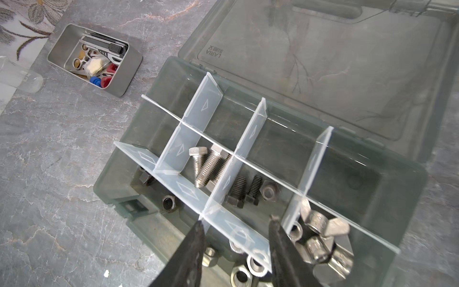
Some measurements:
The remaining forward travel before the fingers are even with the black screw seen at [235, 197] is 3.1 inches.
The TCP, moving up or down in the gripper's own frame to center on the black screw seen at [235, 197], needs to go 2.1 inches down.
